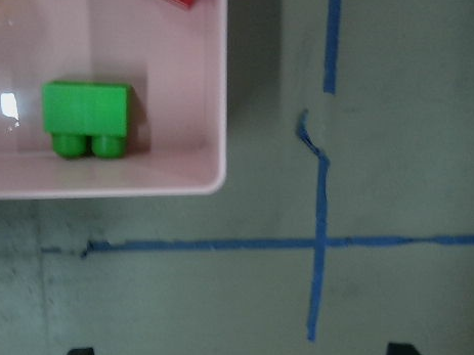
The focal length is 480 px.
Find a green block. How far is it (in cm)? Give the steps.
Position in the image: (81, 111)
Edge pixels: (44, 118), (127, 121)
Size in pixels = √((127 - 44)² + (121 - 118)²) = 83 px
Actual size ≈ 6.3 cm
Distance = focal length · actual size / size in pixels = 480 · 6.3 / 83 = 36.4 cm
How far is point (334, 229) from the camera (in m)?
0.430
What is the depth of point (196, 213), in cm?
42.3
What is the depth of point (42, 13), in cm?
37.5
